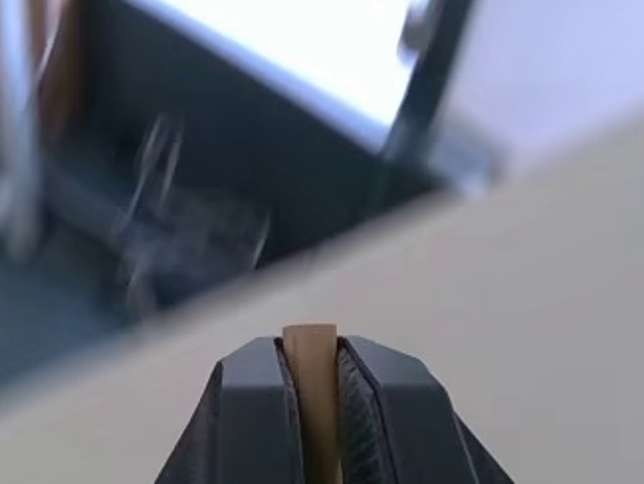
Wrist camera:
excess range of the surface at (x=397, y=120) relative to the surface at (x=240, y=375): 37.5 in
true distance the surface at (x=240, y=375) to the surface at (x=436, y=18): 36.4 in
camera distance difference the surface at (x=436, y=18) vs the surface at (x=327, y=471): 34.0 in
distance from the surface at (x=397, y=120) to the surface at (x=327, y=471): 38.0 in
